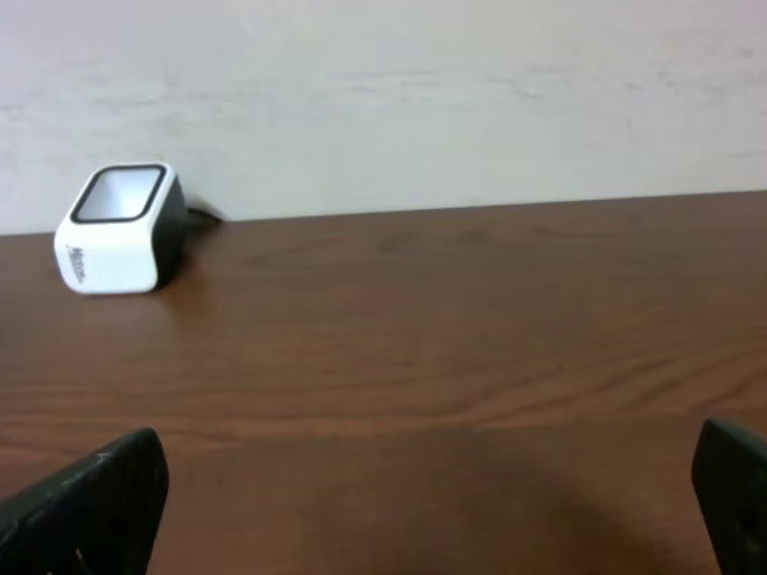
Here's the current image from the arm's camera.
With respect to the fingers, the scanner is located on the left.
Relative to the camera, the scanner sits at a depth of 44 centimetres.
